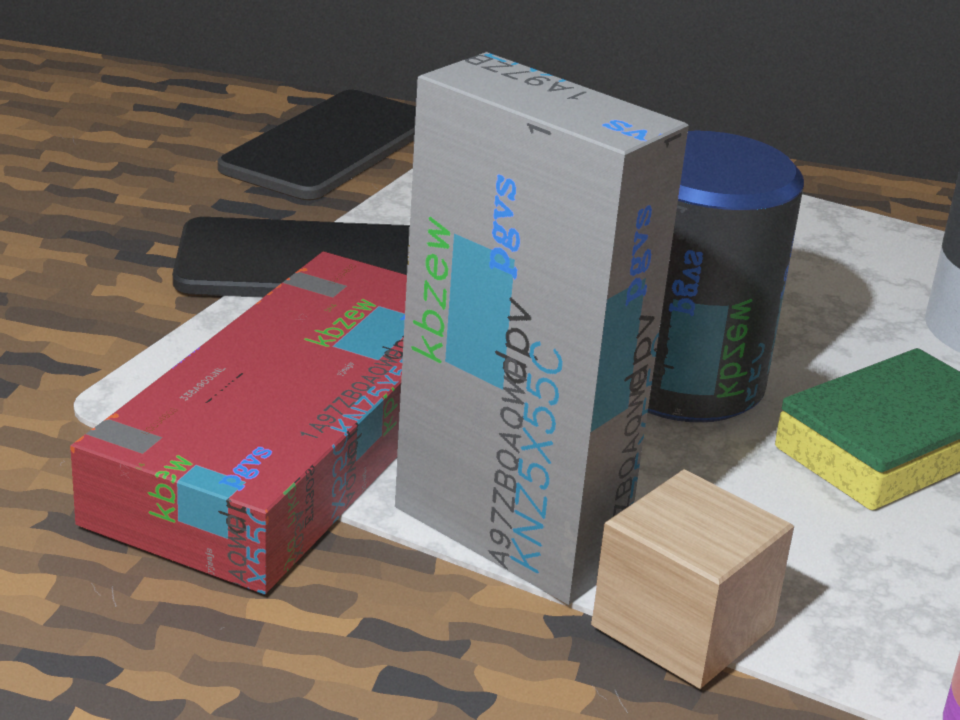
Input: What distance is there between pixel [156, 165] and the can at [724, 277] (inches)? Digits only.
Output: 14.8
Input: What distance is there between pixel [650, 416] and the phone at [323, 145] (inches)? Digits only.
Output: 12.2
Input: What distance is there between pixel [226, 527] and the box at [256, 429] (inches)? Digits only.
Output: 1.9
Input: What distance is there between pixel [216, 147] and pixel [354, 422] (inches)? Digits only.
Output: 14.2
Input: What distance is there between pixel [181, 658] and pixel [874, 378] (inches)? Digits only.
Output: 12.8
Input: Can you tell how far the box at [256, 429] is from the camera (inches)? Digits only.
Output: 24.7
